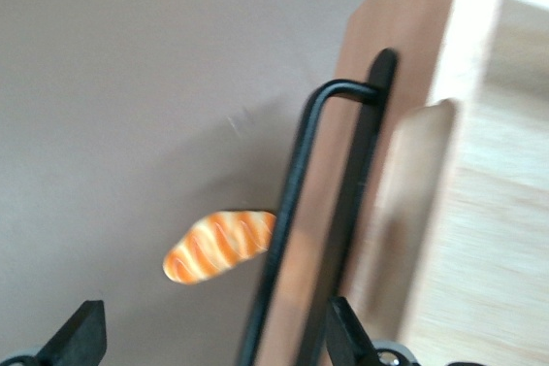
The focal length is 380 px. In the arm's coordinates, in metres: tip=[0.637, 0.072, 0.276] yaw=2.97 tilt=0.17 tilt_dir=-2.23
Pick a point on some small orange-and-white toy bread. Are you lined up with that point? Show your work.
Small orange-and-white toy bread: pixel (217, 246)
Going straight down, the gripper lands at: (210, 209)
Offset right in the picture: about 0.006 m
Offset up in the picture: about -0.034 m
Picture right, in the arm's axes = (cos(yaw), sin(yaw)) = (cos(2.97), sin(2.97)) = (-0.985, 0.171)
Picture up, in the arm's axes = (-sin(yaw), cos(yaw)) = (-0.171, -0.985)
Move = offset right * picture right + offset up * picture up = 0.006 * (-0.985, 0.171) + (-0.034) * (-0.171, -0.985) = (0.000, 0.035) m
Goal = tip + move = (0.637, 0.072) + (0.000, 0.035) = (0.637, 0.107) m
Distance to move = sqrt(0.000^2 + 0.035^2) = 0.035 m
Lined up (within 0.02 m)? 0.035 >= 0.02, so no
